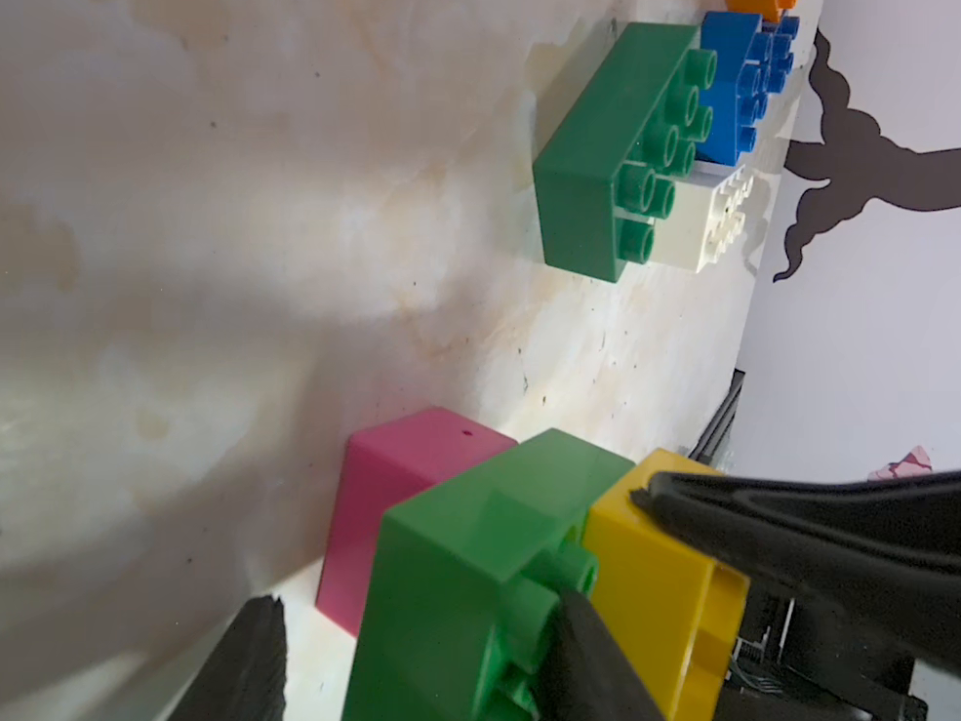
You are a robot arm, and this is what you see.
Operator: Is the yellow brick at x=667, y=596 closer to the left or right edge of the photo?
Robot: right
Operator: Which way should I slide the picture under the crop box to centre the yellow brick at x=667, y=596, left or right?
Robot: left
